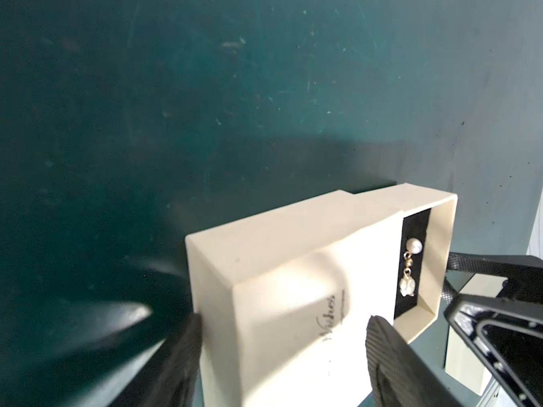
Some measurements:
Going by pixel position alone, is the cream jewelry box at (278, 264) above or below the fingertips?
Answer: above
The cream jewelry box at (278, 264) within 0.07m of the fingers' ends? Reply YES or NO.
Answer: YES
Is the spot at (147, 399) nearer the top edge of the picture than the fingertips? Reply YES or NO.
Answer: NO
